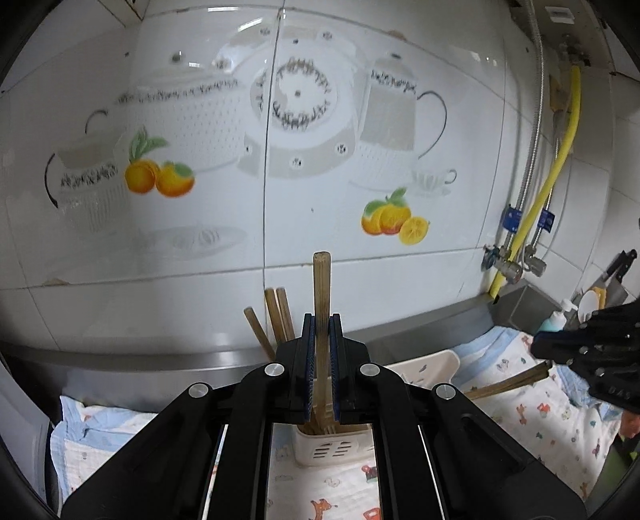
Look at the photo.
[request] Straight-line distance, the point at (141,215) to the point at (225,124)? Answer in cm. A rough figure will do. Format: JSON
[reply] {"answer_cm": 11}
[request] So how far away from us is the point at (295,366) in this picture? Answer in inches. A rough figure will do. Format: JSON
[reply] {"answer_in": 3}
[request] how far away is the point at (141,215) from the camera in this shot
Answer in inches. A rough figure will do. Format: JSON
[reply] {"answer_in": 7}
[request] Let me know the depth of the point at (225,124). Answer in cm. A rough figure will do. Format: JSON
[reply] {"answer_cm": 16}
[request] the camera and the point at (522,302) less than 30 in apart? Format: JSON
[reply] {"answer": true}
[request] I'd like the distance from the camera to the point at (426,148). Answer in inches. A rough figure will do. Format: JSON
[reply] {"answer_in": 9}
